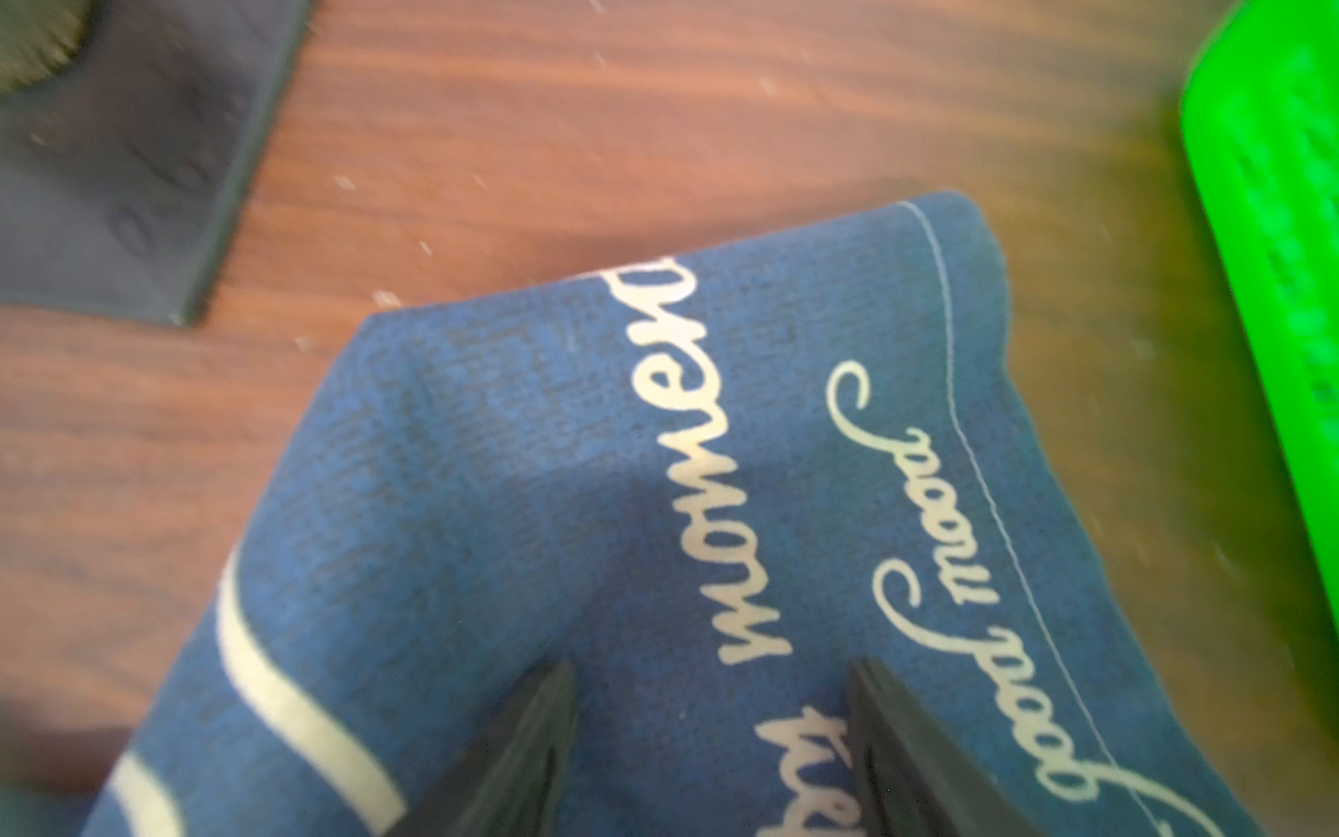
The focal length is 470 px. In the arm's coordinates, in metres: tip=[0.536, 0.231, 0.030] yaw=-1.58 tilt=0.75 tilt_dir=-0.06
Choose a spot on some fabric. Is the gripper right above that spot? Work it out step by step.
Fabric: pixel (694, 472)
Spot straight below the gripper: (678, 685)
Gap right in the image ≈ 0.003 m
Gap up in the image ≈ 0.040 m
Image right, in the arm's axes = (cos(yaw), sin(yaw)) = (cos(-1.58), sin(-1.58)) = (-0.009, -1.000)
Image up, in the arm's axes = (-sin(yaw), cos(yaw)) = (1.000, -0.009)
Move = gap right × image right + gap up × image up = 0.003 × (-0.009, -1.000) + 0.040 × (1.000, -0.009) = (0.040, -0.003) m
Target = tip + move = (0.536, 0.231) + (0.040, -0.003) = (0.576, 0.228) m
Distance to move = √(0.040² + (-0.003)²) = 0.040 m
Lined up (within 0.02 m)? 0.040 ≥ 0.02, so no
